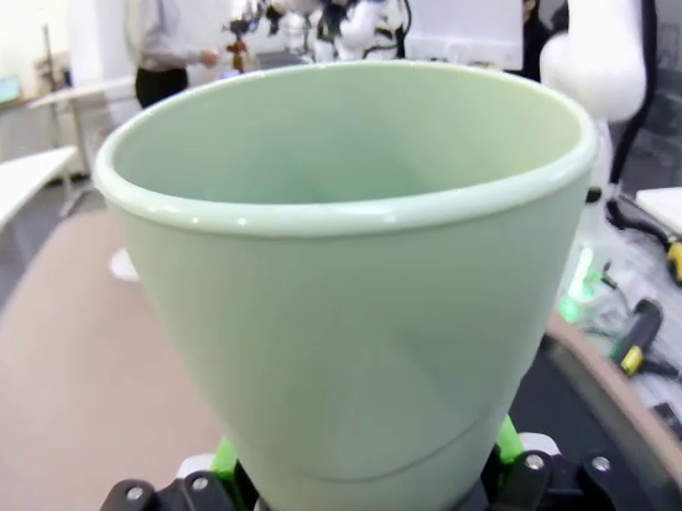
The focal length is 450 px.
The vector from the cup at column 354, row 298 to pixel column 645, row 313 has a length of 0.660 m.
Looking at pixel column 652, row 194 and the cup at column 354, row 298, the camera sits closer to the cup at column 354, row 298.
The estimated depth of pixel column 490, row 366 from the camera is 0.063 m.
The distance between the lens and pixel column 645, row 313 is 0.540 m.
